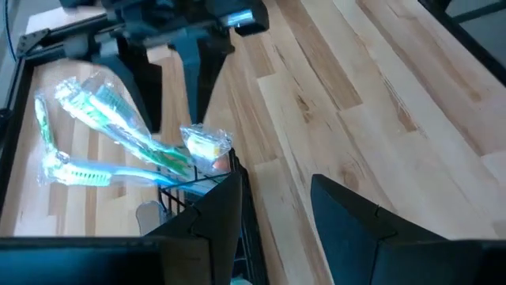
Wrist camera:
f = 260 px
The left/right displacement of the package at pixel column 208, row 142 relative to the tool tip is 1.4 inches to the left.
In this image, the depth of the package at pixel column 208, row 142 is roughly 5.8 inches.
